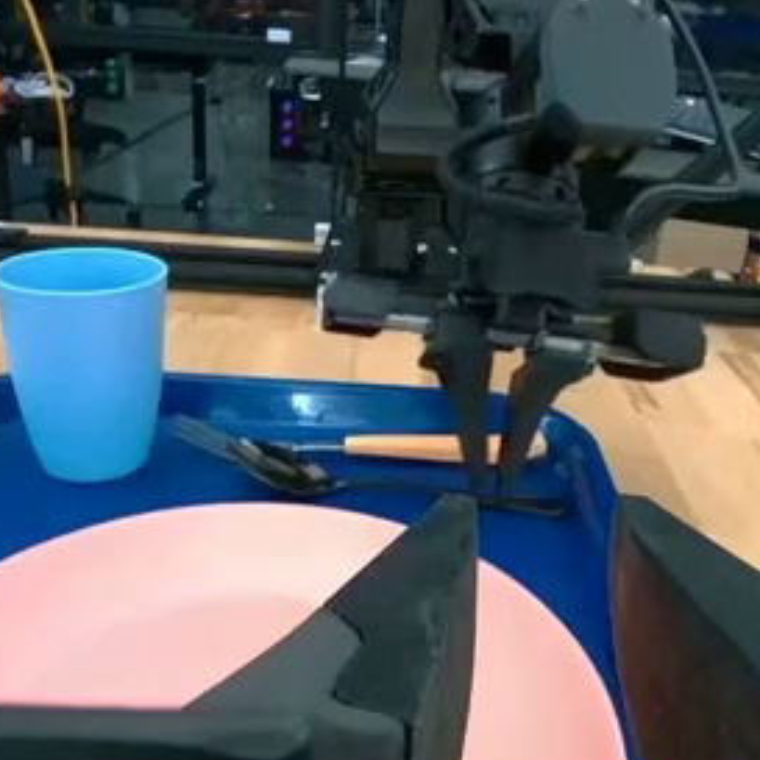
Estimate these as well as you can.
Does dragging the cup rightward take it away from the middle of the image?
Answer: No
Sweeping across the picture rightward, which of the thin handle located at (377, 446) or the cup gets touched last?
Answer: The thin handle
